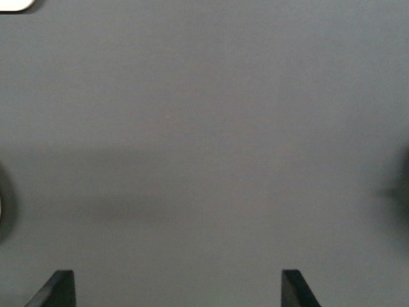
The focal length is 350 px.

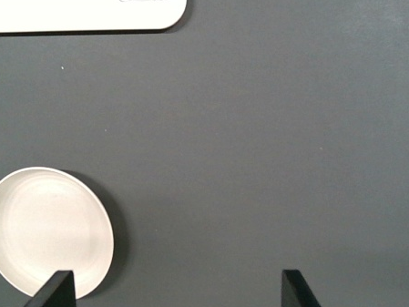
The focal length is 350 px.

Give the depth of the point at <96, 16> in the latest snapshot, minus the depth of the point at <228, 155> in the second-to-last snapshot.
-3.0 inches.
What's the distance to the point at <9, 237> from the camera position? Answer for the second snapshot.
19.9 inches.
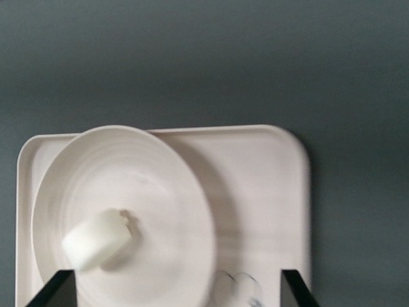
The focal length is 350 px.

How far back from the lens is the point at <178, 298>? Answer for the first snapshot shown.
23.7 inches.
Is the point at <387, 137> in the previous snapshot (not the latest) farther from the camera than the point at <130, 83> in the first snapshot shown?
No.
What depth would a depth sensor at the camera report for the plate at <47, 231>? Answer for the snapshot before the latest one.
19.8 inches.
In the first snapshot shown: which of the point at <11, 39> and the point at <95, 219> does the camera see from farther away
The point at <95, 219>.
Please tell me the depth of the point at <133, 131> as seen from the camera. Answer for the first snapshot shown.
20.5 inches.
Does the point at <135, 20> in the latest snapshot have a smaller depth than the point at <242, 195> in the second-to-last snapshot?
Yes.
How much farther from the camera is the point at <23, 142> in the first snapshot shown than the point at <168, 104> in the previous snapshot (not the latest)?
3.0 inches.
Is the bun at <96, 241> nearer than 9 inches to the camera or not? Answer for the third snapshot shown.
No.
